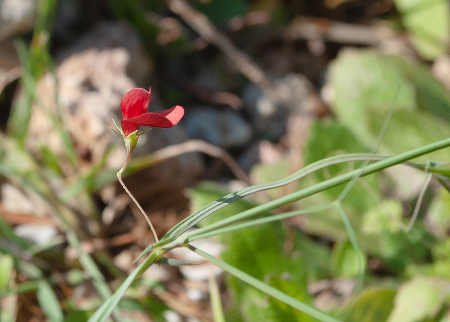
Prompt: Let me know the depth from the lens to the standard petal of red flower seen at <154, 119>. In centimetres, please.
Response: 10.0 centimeters

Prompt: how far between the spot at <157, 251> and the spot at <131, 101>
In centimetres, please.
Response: 2.9 centimeters

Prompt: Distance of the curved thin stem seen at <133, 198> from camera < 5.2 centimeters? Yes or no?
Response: no

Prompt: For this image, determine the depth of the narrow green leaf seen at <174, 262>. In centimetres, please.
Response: 10.6 centimeters

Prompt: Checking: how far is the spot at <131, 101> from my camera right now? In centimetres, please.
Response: 10.3 centimeters

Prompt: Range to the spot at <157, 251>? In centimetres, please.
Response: 10.6 centimeters

